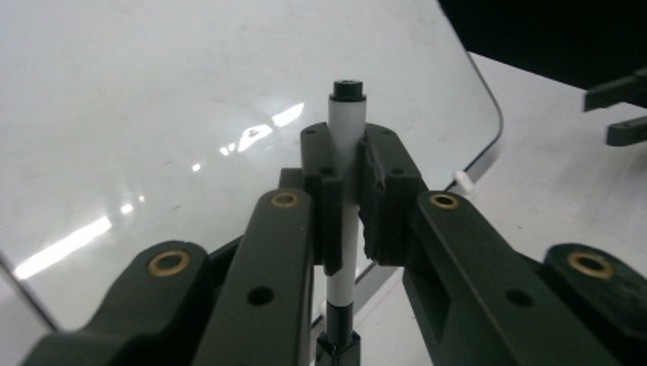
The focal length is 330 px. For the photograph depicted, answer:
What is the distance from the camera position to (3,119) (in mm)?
160

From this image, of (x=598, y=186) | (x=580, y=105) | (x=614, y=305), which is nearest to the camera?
(x=614, y=305)

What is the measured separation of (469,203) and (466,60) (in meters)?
0.315

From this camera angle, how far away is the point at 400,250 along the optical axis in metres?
0.091

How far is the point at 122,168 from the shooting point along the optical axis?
17.9 centimetres

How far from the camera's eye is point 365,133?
0.111 meters

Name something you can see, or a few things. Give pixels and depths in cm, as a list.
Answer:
- white black-tipped marker (347, 115): 10.6 cm

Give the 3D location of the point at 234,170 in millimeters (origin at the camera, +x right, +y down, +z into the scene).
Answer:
(-56, -8, 208)

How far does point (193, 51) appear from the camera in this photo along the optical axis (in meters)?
0.210

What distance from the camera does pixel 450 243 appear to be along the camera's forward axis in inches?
2.57

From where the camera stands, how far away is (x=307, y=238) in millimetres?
68

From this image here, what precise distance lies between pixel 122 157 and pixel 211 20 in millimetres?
109

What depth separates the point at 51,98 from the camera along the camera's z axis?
171 mm

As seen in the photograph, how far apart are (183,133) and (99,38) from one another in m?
0.069

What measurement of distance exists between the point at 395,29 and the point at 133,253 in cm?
27.6

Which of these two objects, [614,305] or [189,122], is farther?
[189,122]

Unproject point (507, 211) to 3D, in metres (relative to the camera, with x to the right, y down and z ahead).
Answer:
(0.175, 0.027, 0.314)

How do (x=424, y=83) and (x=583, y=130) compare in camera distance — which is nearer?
(x=424, y=83)
